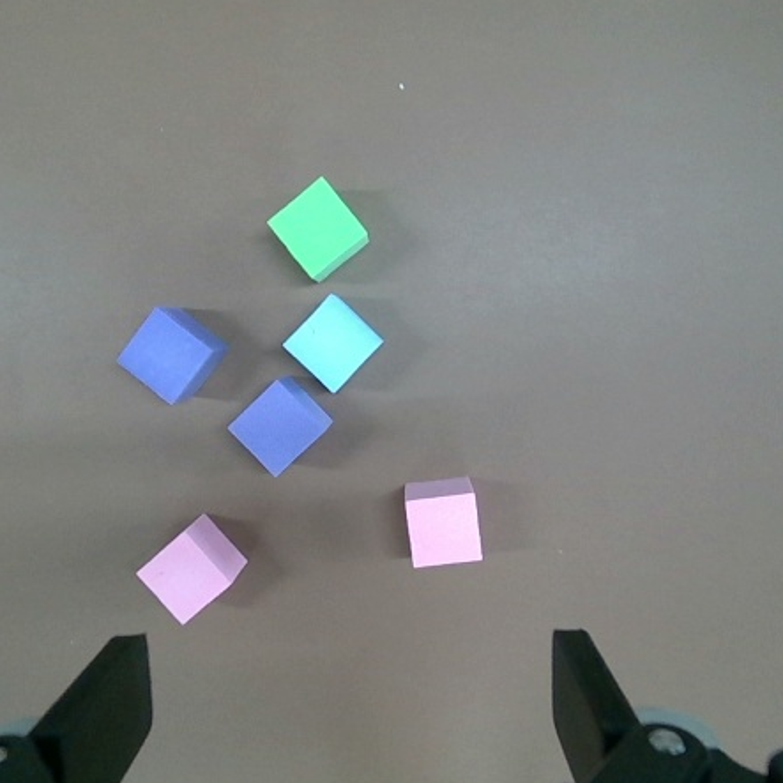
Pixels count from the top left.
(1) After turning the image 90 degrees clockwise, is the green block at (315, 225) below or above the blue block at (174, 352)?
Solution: below
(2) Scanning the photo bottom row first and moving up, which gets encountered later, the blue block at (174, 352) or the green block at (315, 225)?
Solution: the green block
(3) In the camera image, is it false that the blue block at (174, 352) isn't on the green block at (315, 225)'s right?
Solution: no
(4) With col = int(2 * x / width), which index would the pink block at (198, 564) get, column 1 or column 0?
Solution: column 0
